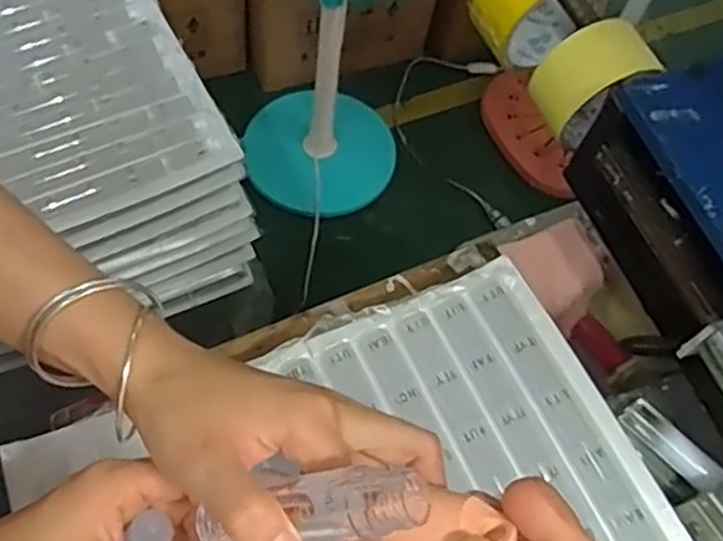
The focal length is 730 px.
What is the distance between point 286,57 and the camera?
1.370m

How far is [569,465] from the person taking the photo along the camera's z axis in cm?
42.7

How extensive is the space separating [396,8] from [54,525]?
127.2cm

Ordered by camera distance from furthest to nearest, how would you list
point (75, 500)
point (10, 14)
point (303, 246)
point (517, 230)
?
1. point (303, 246)
2. point (10, 14)
3. point (517, 230)
4. point (75, 500)

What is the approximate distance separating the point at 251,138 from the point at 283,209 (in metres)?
0.160

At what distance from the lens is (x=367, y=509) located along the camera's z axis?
239 millimetres

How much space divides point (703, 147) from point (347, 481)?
330 mm

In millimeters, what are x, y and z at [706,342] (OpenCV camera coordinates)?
(172, 37, 388)

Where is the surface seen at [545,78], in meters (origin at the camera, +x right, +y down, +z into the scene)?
(0.131, -0.137, 0.554)

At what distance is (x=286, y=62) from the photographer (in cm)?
137.8

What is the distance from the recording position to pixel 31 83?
67.8 centimetres

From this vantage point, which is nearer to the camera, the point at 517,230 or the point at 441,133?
the point at 517,230

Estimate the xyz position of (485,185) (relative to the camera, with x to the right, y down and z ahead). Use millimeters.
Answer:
(223, -153, 1378)

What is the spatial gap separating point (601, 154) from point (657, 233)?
66 millimetres

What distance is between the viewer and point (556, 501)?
0.840 ft

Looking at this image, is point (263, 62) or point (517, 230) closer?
point (517, 230)

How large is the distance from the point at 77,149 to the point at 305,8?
74.7 cm

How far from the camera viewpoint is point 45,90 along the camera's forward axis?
0.678 meters

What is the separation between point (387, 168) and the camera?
1.352 meters

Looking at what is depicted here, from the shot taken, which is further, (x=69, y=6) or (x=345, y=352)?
(x=69, y=6)

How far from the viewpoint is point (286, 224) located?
1285mm

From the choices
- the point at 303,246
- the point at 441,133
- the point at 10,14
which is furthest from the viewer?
the point at 441,133

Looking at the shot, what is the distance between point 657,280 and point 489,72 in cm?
110.9
